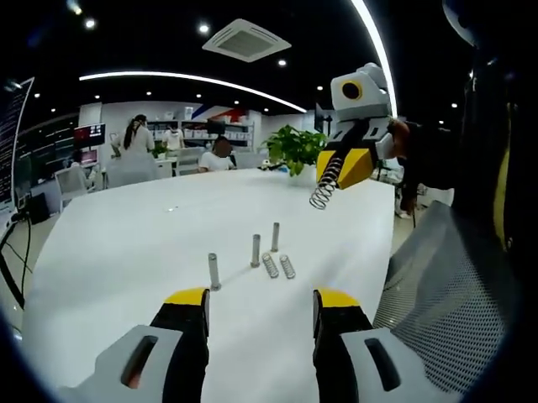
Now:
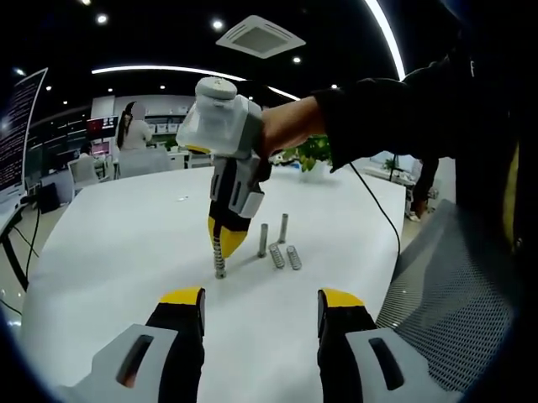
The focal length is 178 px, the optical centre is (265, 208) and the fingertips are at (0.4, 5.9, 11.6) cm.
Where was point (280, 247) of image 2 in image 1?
[273, 256]
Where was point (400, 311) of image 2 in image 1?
[394, 316]
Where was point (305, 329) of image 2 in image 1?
[302, 337]
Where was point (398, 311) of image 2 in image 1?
[392, 315]
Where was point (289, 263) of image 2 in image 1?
[283, 272]
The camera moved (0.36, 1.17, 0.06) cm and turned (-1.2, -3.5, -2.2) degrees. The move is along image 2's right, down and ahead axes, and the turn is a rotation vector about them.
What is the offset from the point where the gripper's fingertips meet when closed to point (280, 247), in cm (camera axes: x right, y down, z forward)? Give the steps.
In image 1: (273, 256)
Lens distortion: small
Without the rotation = (273, 256) rotated by (1.2, 3.5, 2.2) degrees = (282, 253)
Disparity in y = 253 - 247 = 6 px, too small to triangulate
Depth by eye ≈ 33.1 cm
Right of the camera ≈ 2.7 cm
Down from the camera ≈ 7.4 cm
Offset = (right, down, depth) - fingertips = (2.7, 7.4, 33.1) - (0.4, 5.9, 11.6) = (2.3, 1.5, 21.5) cm
If I closed now, would that point be between the fingertips? no
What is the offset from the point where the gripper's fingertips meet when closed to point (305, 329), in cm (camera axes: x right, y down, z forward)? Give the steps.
In image 1: (302, 337)
Lens distortion: too large to triangulate
Depth by eye ≈ 16.5 cm
Right of the camera ≈ 4.5 cm
Down from the camera ≈ 13.8 cm
Offset = (right, down, depth) - fingertips = (4.5, 13.8, 16.5) - (0.4, 5.9, 11.6) = (4.1, 7.9, 4.9) cm
If I closed now, would that point be between the fingertips? no
